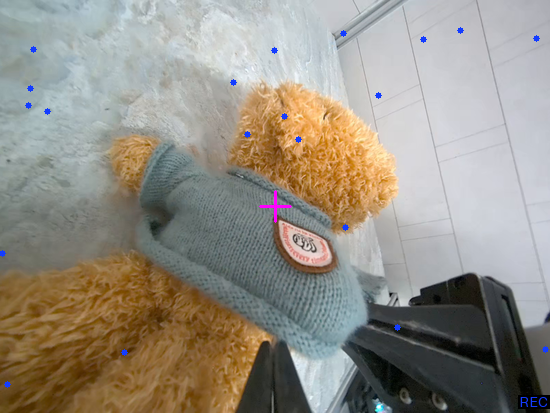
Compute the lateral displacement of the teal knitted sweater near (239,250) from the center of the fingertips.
Left by 0.013m
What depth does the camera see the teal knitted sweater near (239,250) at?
0.100m
